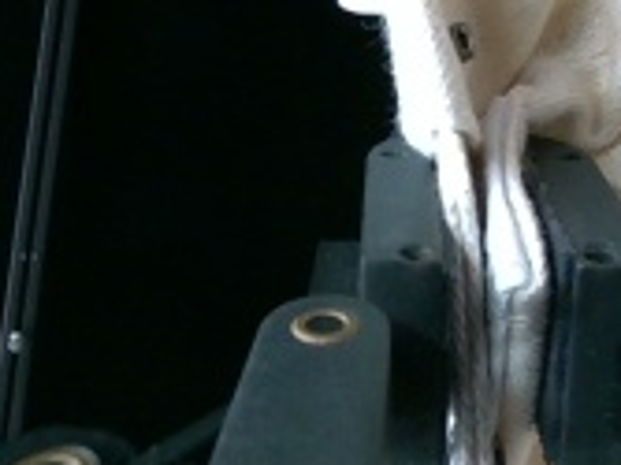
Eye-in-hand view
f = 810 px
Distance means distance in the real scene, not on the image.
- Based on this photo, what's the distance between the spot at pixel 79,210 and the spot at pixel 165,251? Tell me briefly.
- Just about 122 mm.
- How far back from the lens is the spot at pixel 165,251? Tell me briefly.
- 1119 mm or so.
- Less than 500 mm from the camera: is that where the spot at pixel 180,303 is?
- No.
